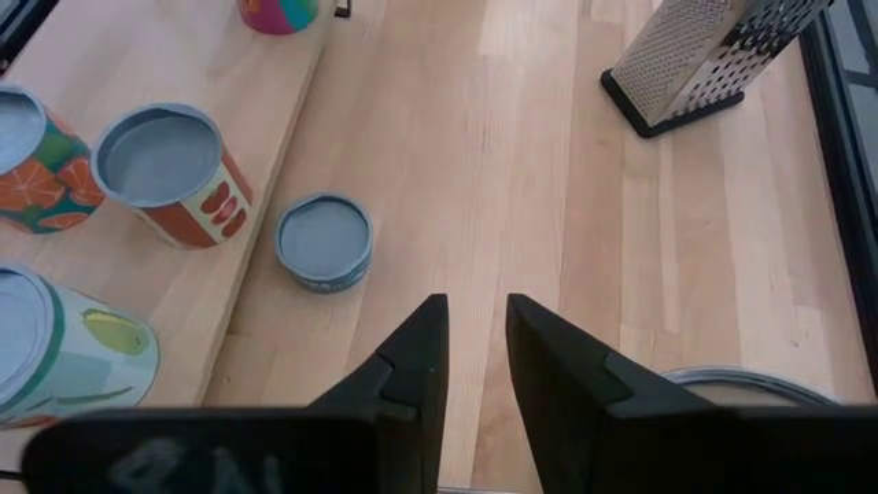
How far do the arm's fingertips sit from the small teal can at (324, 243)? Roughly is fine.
21 centimetres.

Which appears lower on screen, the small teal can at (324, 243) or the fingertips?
The fingertips.

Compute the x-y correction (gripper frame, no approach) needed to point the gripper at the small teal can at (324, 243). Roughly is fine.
Left by 9 centimetres / down by 5 centimetres.

